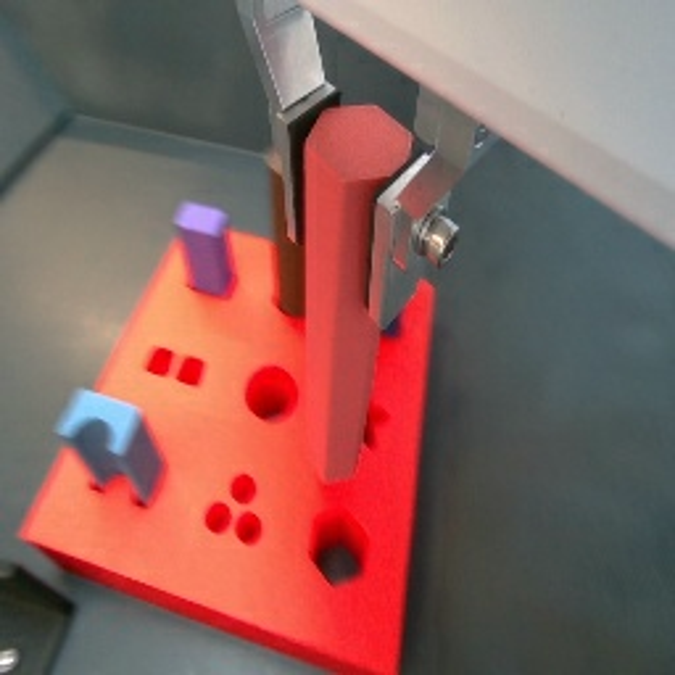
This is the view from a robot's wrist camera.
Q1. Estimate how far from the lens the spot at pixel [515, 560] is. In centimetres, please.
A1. 22.9 centimetres.

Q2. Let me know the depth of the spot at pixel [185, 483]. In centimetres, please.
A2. 26.5 centimetres.

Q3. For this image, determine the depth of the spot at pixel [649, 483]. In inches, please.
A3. 7.8 inches.

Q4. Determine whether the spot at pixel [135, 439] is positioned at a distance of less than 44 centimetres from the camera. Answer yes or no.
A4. Yes.

